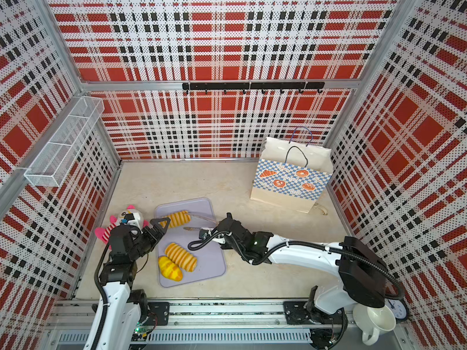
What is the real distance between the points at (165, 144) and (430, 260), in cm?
116.7
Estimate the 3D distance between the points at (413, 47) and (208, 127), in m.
0.811
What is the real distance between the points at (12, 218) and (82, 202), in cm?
33.1
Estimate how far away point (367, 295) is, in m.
0.432
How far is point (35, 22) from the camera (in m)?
0.701
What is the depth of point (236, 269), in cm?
85.3
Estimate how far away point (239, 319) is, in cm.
74.5
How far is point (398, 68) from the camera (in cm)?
75.6
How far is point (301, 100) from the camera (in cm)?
99.1
